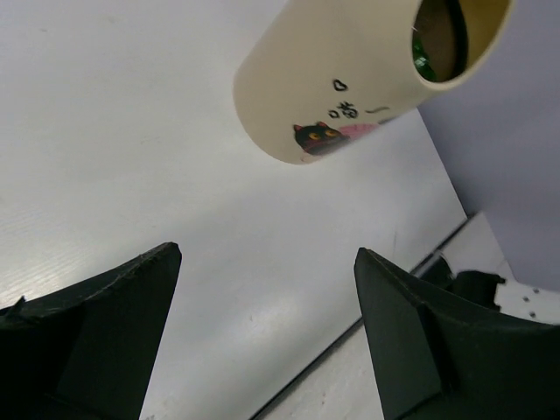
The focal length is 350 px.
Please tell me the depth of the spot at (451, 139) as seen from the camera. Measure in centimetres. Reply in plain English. It's about 74.7 cm away.
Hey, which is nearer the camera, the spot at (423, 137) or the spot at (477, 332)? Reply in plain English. It looks like the spot at (477, 332) is nearer.
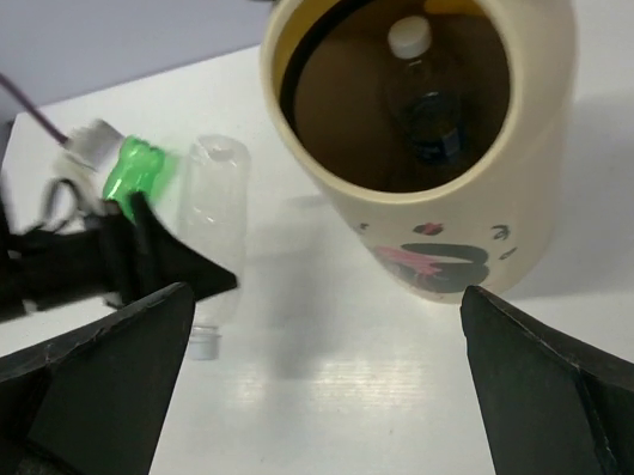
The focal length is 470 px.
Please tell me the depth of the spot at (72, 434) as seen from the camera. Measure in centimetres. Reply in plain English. It's about 8.9 cm away.
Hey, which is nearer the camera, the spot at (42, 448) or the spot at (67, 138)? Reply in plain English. It looks like the spot at (42, 448) is nearer.
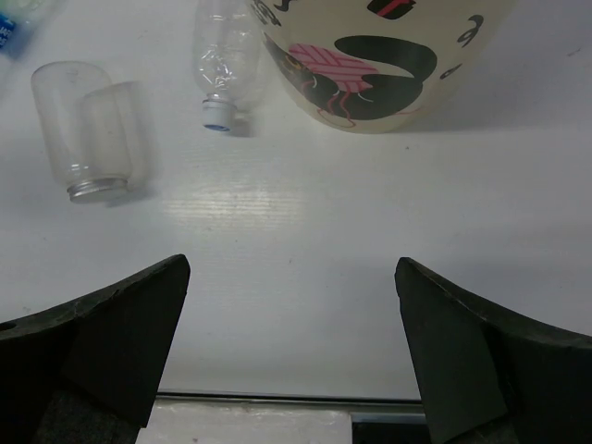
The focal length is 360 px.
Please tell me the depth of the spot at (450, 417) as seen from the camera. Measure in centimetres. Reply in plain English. It's about 9.4 cm away.
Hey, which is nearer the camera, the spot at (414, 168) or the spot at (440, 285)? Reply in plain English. It looks like the spot at (440, 285) is nearer.
